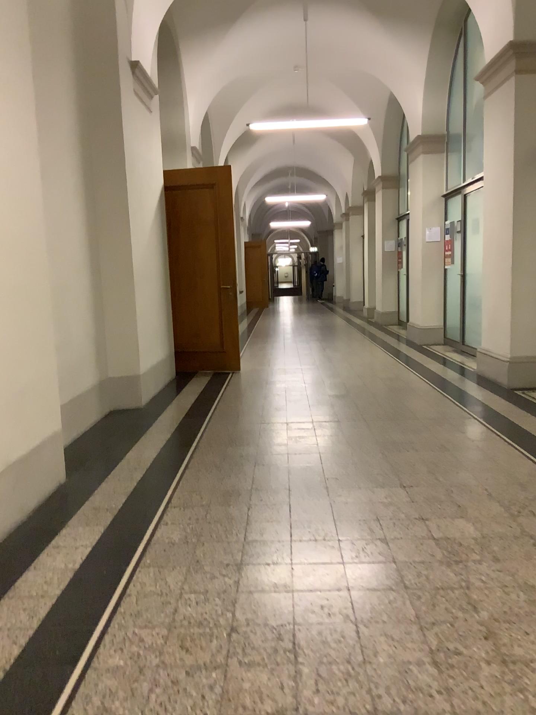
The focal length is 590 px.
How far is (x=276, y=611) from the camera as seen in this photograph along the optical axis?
1.98 meters

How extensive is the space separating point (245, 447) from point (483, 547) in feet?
5.88

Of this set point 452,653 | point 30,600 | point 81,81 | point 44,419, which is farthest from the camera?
point 81,81

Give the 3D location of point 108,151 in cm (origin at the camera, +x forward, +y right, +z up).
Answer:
(497, -132, 167)

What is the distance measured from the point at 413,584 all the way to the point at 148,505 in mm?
1376

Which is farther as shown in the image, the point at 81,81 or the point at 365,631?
the point at 81,81

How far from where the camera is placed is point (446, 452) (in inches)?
142

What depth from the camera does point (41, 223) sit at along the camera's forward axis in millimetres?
3158

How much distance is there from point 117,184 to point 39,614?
3.78 metres

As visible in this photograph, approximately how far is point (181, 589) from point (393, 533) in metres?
0.94

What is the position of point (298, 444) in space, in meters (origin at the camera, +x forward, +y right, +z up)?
(3.88, 0.21, -0.62)

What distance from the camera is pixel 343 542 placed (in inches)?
97.4

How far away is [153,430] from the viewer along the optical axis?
4336 millimetres

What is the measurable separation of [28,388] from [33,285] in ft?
1.69

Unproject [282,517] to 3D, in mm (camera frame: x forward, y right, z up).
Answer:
(2756, 70, -777)

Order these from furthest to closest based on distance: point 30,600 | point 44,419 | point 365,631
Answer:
point 44,419
point 30,600
point 365,631

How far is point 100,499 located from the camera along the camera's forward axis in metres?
3.03

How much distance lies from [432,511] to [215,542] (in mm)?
1018

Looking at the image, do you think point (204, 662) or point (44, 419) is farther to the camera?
point (44, 419)

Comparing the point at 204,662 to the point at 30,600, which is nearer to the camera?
the point at 204,662

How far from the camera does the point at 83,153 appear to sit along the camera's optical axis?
4.88 meters

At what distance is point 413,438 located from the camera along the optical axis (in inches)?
155

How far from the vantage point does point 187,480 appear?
328 cm
